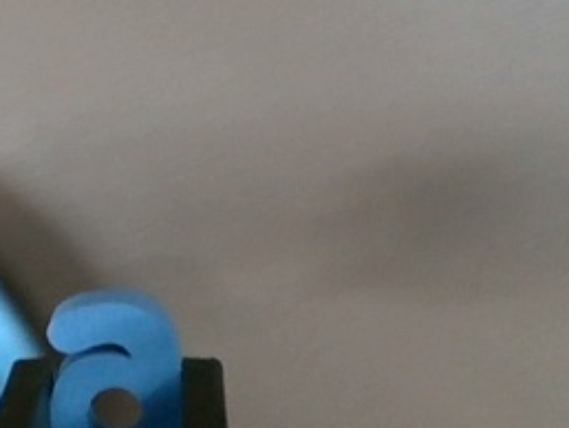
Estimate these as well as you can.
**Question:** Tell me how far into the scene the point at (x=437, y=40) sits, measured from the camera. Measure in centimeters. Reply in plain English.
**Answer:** It's 22.1 cm away.

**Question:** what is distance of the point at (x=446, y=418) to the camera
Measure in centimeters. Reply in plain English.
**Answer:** Maybe 23.8 cm.

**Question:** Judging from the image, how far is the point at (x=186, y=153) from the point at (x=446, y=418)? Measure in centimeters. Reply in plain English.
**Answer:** Around 9.7 cm, point to point.

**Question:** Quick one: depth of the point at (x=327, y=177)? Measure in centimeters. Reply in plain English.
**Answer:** It's roughly 23.1 cm from the lens.

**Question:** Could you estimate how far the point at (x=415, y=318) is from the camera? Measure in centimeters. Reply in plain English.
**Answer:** Estimated at 23.4 cm.

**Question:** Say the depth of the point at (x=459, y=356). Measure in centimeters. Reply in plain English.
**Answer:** 23.5 cm from the camera.

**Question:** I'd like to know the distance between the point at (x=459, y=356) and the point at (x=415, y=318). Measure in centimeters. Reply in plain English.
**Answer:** It's about 1.4 cm.

